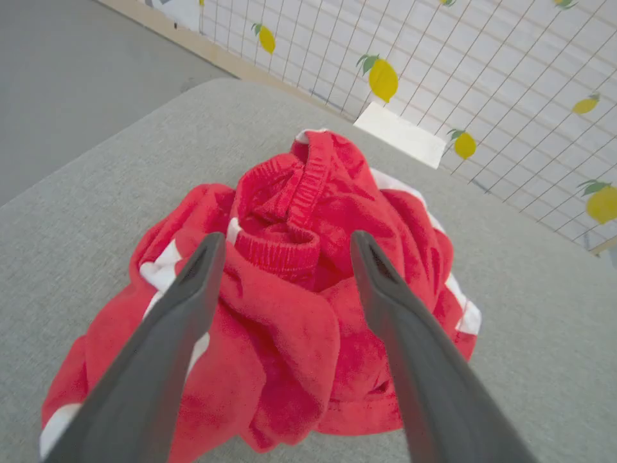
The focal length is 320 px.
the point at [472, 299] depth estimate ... 25.7 cm
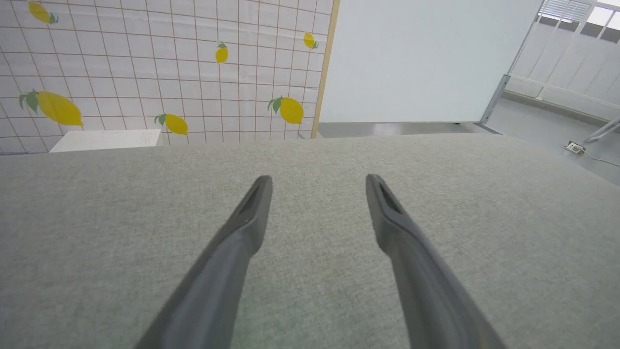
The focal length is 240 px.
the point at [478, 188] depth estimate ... 23.6 cm
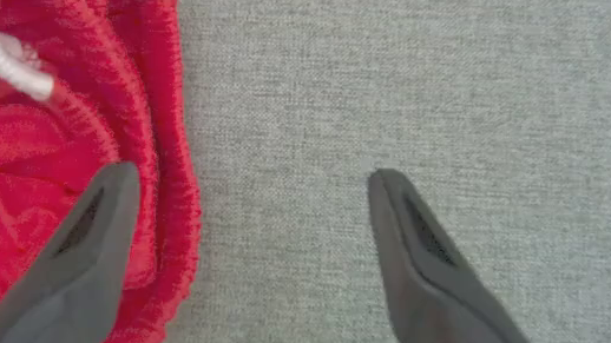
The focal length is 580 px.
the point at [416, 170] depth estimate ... 15.9 cm
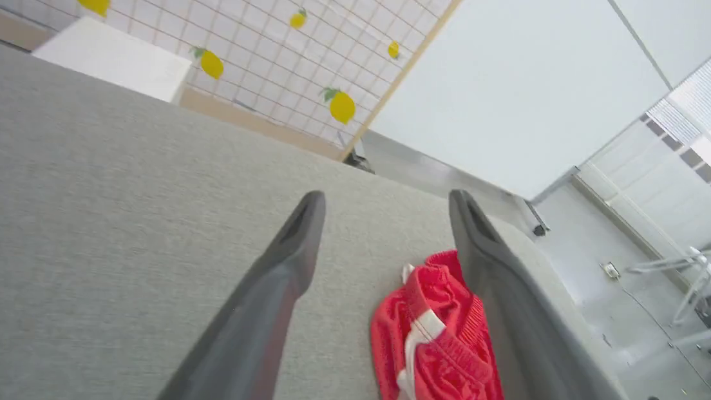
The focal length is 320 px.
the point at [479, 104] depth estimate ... 108.0 cm
